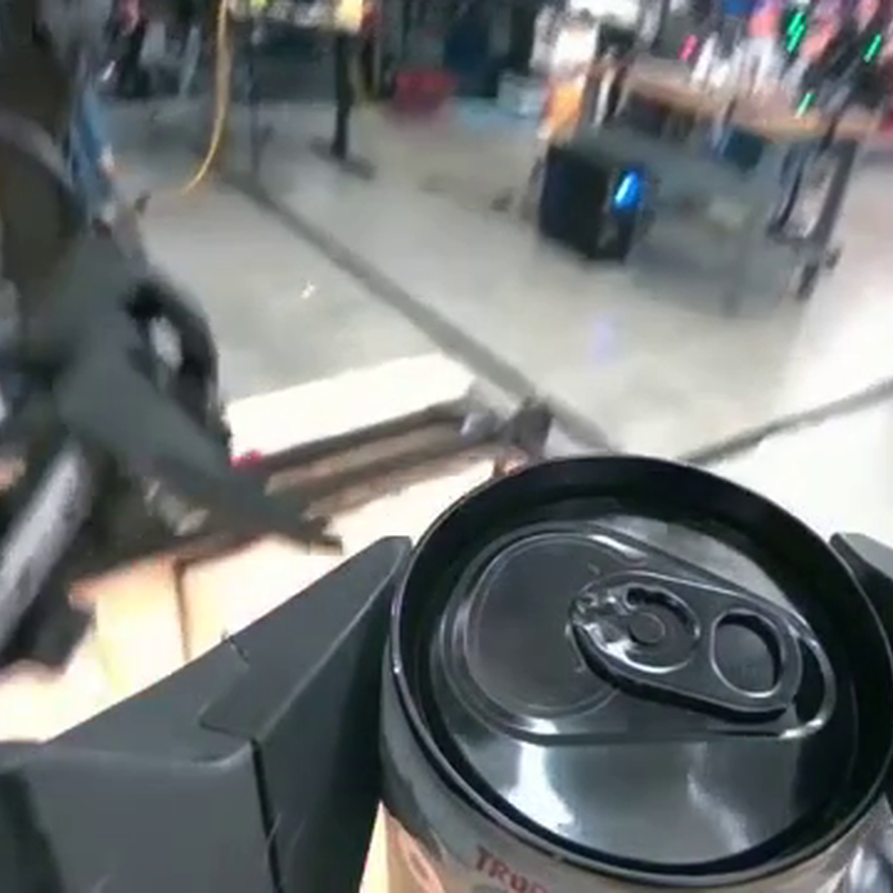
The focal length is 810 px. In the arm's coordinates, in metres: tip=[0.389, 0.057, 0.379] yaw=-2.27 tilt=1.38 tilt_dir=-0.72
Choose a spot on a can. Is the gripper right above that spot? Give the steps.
Can: pixel (628, 670)
Where the gripper would land: (642, 577)
Gap right in the image ≈ -0.005 m
Gap up in the image ≈ -0.025 m
Image right, in the arm's axes = (cos(yaw), sin(yaw)) = (cos(-2.27), sin(-2.27)) = (-0.644, -0.765)
Image up, in the arm's axes = (-sin(yaw), cos(yaw)) = (0.765, -0.644)
Move = gap right · image right + gap up · image up = -0.005 · (-0.644, -0.765) + (-0.025) · (0.765, -0.644) = (-0.016, 0.020) m
Goal = tip + move = (0.389, 0.057) + (-0.016, 0.020) = (0.373, 0.077) m
Distance to move = √((-0.016)² + 0.020²) = 0.026 m
Lined up (within 0.02 m)? 0.026 ≥ 0.02, so no
